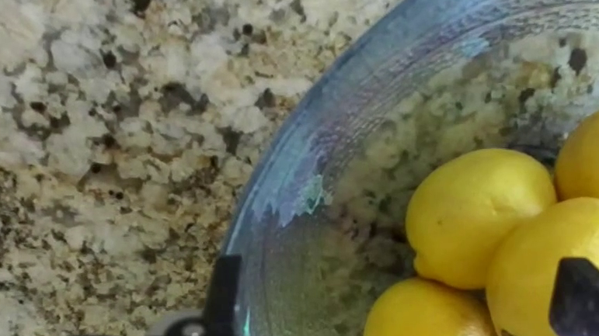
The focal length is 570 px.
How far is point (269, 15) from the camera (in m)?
0.248
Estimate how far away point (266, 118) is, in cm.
26.8
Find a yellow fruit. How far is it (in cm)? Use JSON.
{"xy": [486, 192], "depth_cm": 23.5}
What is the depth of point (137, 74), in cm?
25.5
